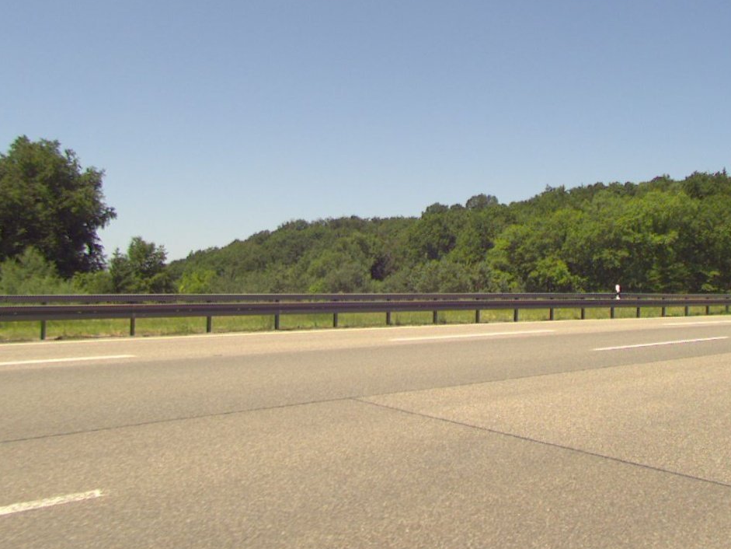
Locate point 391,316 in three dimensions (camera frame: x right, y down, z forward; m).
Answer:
(0.78, 1.19, 22.94)

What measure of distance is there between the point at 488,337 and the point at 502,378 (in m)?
6.85

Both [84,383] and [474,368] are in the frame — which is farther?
[474,368]

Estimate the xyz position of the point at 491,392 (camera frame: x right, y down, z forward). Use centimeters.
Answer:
(153, 138, 943)

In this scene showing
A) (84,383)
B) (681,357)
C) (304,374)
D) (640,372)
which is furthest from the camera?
(681,357)

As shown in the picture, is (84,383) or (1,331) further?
(1,331)

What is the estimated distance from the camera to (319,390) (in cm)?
937

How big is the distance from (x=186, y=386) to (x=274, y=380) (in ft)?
3.93

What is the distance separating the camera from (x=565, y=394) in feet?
30.4

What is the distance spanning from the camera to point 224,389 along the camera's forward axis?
9.45 m

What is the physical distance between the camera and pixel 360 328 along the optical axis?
20.3m

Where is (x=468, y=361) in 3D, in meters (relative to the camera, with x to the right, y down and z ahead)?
(1.70, 1.37, 12.66)

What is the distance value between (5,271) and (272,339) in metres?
68.0

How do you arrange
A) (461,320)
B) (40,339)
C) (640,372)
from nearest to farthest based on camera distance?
(640,372)
(40,339)
(461,320)

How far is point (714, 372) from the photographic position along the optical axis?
38.1ft

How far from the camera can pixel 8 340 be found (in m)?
15.9

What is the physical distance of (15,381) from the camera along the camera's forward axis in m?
9.87

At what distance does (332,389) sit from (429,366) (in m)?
2.94

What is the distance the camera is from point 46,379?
398 inches

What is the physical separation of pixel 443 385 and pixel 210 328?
11.0 metres

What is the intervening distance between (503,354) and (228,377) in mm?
5453

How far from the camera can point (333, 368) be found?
37.9ft
